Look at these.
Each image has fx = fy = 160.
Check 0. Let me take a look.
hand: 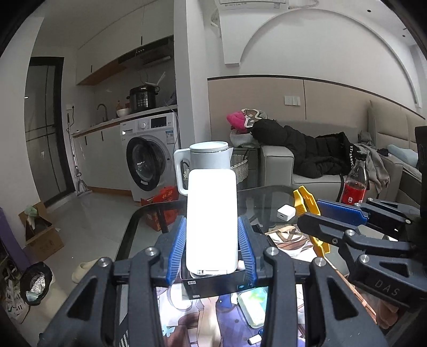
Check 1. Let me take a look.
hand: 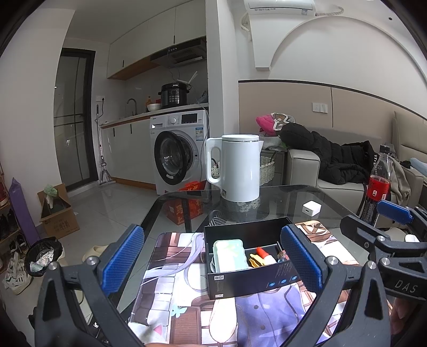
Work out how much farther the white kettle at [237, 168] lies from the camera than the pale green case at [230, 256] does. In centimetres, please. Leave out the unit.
28.5
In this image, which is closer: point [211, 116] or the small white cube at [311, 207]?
small white cube at [311, 207]
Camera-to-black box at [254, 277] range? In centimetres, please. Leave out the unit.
19.7
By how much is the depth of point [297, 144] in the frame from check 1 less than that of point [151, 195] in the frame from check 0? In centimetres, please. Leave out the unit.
33.9
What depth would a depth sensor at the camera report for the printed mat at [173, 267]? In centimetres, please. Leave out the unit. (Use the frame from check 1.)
28.0
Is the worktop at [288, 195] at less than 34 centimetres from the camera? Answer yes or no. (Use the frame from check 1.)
No.
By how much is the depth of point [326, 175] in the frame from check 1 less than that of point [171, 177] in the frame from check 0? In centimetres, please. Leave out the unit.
49.7
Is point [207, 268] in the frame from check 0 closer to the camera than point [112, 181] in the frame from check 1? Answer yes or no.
Yes.
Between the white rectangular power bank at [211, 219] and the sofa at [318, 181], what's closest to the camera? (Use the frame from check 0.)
white rectangular power bank
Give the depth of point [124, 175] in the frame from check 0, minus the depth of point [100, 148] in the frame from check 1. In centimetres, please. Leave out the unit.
-35.2
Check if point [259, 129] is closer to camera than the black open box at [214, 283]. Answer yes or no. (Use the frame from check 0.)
No.
